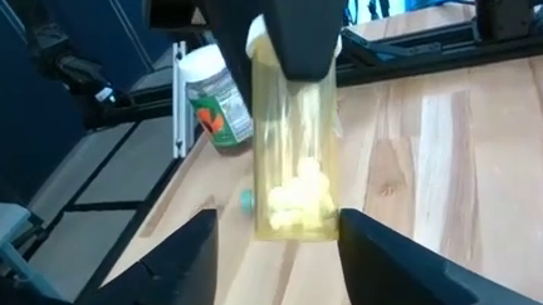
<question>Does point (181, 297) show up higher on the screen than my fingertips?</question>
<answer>No.</answer>
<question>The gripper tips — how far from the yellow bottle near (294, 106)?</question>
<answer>3.3 centimetres.</answer>
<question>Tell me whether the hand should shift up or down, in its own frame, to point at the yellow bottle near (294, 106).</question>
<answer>Up.</answer>
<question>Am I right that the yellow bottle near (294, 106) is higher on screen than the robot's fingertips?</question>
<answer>Yes.</answer>
